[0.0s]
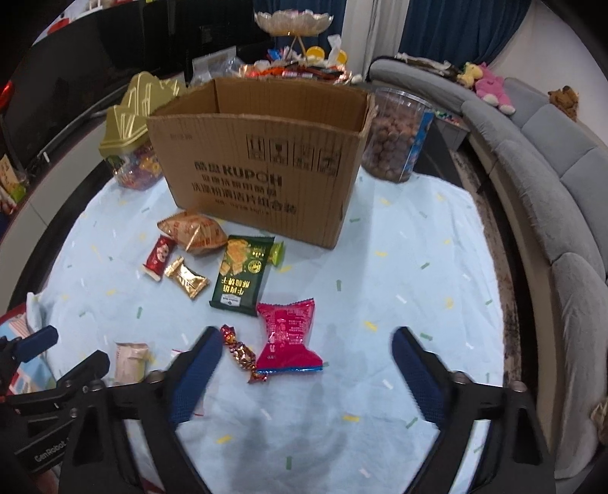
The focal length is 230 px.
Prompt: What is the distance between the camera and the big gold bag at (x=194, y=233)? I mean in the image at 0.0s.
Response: 23 cm.

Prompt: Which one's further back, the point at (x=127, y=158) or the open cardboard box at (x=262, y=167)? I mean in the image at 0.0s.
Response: The point at (x=127, y=158).

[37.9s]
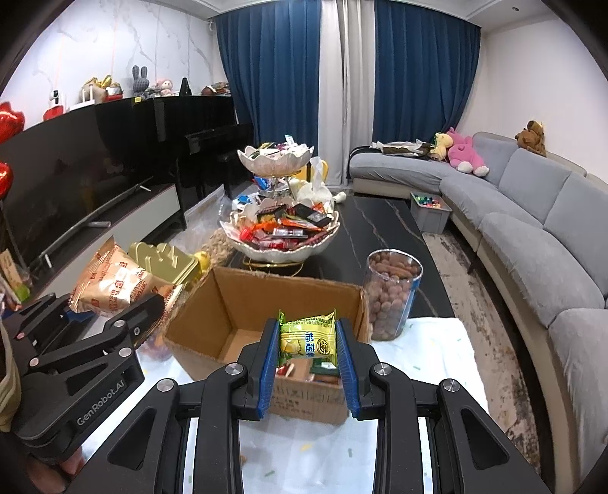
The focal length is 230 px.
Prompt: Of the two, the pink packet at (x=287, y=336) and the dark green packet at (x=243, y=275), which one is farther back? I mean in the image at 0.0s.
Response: The dark green packet.

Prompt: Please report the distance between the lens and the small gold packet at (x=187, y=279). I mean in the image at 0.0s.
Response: 24 cm.

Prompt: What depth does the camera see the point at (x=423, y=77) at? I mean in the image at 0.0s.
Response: 118 cm.

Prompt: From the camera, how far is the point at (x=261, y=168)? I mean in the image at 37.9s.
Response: 53 cm.

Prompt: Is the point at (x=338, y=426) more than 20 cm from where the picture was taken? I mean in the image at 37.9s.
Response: Yes.

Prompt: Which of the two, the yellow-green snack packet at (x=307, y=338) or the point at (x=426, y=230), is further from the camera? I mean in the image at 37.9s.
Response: The point at (x=426, y=230).

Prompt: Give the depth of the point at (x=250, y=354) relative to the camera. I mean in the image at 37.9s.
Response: 9 cm.

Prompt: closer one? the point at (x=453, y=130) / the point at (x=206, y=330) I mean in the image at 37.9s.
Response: The point at (x=206, y=330).

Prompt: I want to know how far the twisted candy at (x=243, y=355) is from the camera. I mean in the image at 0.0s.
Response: 19 cm.

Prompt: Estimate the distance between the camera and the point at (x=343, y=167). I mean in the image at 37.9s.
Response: 240 cm.

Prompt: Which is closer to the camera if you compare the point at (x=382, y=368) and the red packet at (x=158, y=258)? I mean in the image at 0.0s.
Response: The point at (x=382, y=368).

